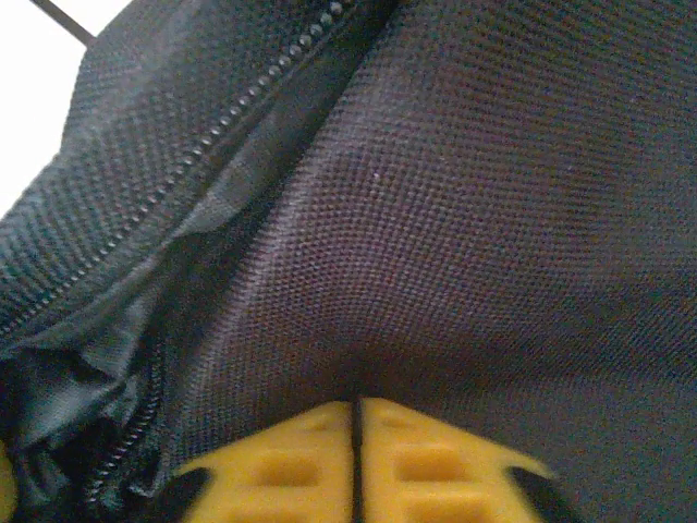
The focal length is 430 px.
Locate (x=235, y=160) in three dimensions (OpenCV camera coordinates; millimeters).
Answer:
(-19, -18, 73)

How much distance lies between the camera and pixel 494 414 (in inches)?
4.04

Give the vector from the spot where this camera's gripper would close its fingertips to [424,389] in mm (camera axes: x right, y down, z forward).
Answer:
(15, -6, 6)

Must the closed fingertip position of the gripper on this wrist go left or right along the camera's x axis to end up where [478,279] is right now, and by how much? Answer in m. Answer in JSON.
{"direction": "right", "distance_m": 0.023}

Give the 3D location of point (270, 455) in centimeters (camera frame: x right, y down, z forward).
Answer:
(-1.3, 3.1, 7.0)

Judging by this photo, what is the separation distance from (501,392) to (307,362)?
48 millimetres

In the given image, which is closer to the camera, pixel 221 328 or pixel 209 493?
pixel 209 493

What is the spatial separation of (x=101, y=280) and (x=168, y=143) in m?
0.027

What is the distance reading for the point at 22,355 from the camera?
8.2 cm

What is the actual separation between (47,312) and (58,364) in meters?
0.016

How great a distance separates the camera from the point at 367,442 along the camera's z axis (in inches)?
2.79

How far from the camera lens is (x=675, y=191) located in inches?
3.50

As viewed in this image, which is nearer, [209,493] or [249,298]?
[209,493]

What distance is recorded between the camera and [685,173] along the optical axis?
0.290 ft

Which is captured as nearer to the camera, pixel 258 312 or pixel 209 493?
pixel 209 493

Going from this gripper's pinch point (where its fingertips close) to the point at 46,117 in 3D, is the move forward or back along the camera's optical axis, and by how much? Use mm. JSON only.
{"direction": "forward", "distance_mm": 25}

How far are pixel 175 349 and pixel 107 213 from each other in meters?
0.030

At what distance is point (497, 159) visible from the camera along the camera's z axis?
3.03 inches

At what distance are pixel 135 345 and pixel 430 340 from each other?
0.194ft

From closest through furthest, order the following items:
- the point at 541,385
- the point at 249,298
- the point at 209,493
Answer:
the point at 209,493
the point at 249,298
the point at 541,385

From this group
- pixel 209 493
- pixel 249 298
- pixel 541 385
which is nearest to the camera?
pixel 209 493

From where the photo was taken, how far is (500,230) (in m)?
0.081

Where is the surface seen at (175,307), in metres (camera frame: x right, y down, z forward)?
(-0.033, 0.008, 0.083)

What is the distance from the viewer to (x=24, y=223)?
6.9cm

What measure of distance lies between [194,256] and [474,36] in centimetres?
6.1

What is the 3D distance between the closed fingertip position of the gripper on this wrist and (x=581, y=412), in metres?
0.055

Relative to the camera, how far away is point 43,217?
69 mm
